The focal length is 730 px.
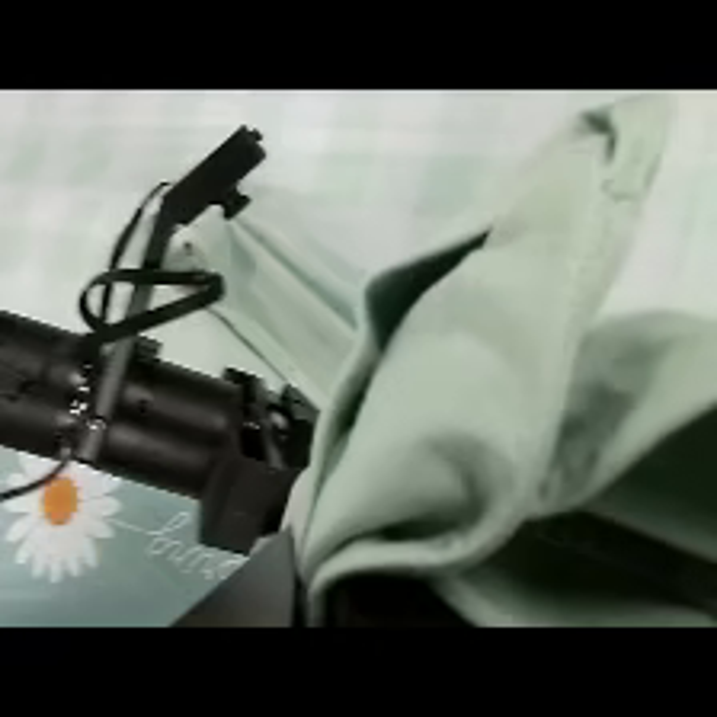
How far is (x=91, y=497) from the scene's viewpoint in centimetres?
57.8

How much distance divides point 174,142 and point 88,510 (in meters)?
0.299

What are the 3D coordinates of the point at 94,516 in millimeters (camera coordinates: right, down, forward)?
(-170, 93, 574)

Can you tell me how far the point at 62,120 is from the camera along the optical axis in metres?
0.646

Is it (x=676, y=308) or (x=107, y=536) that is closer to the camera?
(x=676, y=308)

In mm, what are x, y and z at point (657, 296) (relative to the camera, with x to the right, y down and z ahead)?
(192, -57, 408)

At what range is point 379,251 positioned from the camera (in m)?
0.490

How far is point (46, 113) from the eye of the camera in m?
0.656

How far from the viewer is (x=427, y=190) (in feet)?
1.572

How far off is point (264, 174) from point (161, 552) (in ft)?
0.948

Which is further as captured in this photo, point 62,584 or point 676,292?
point 62,584

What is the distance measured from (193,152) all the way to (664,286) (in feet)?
1.170

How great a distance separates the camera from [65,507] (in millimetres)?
588

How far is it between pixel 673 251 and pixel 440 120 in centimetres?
17.1

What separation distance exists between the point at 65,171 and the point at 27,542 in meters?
0.317

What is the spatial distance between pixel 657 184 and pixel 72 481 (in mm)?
464

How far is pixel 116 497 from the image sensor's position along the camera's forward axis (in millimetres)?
566

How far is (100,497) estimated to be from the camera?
573mm

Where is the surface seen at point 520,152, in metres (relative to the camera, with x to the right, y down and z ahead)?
(0.128, -0.152, 0.451)

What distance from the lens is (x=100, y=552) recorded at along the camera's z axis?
567 mm
